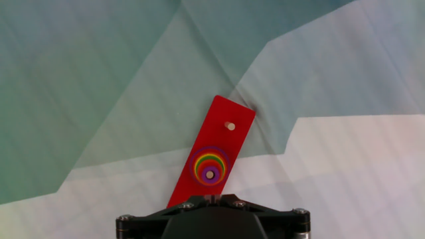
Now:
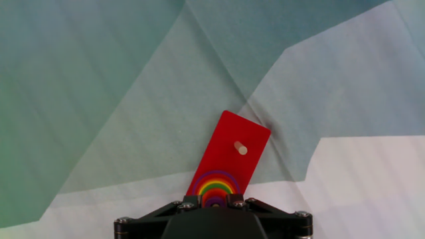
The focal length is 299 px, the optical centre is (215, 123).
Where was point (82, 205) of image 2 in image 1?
[94, 178]
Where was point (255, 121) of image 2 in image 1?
[242, 104]
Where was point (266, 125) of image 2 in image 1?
[251, 107]
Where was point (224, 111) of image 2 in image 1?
[216, 96]
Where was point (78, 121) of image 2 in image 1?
[89, 105]
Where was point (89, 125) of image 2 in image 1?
[99, 109]
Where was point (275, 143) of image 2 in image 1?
[259, 122]
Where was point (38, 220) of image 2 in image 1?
[55, 191]
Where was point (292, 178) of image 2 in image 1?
[273, 151]
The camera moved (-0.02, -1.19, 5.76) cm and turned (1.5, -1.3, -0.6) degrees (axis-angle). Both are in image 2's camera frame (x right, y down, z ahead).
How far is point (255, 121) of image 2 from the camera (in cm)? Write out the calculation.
Same point in image 1: (242, 104)
Lens distortion: small
With the camera's turn undone = (242, 104) rotated by (-1.5, 1.3, 0.6) degrees = (249, 112)
Shift in y = 112 - 121 = -9 px, too small to triangulate
Depth by eye ≈ 34.3 cm
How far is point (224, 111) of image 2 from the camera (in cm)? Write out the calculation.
Same point in image 1: (216, 96)
Lens distortion: small
With the camera's turn undone = (216, 96) rotated by (-1.5, 1.3, 0.6) degrees = (223, 104)
Shift in y = 104 - 111 = -7 px, too small to triangulate
Depth by eye ≈ 33.2 cm
